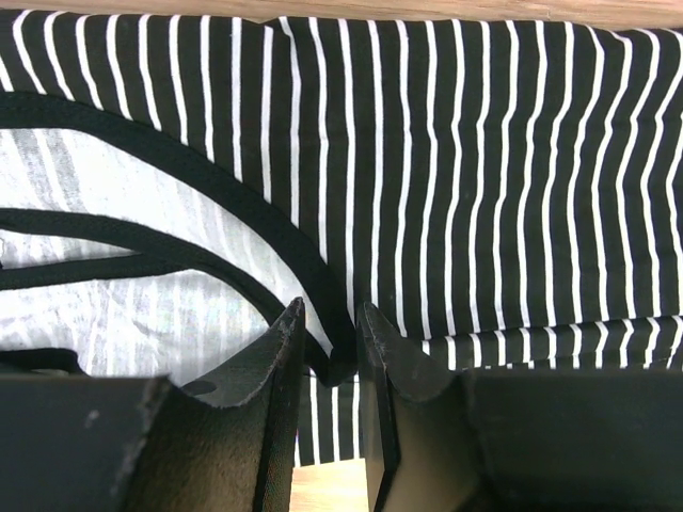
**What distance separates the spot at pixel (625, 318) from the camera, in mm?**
roughly 177 millimeters

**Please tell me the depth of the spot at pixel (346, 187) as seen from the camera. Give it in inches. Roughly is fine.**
roughly 6 inches

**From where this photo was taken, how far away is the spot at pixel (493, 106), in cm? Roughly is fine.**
roughly 15 centimeters

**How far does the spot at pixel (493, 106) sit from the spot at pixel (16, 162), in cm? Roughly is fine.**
roughly 18 centimeters

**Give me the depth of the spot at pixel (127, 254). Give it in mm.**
roughly 169 millimeters

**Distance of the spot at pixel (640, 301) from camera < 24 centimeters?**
yes

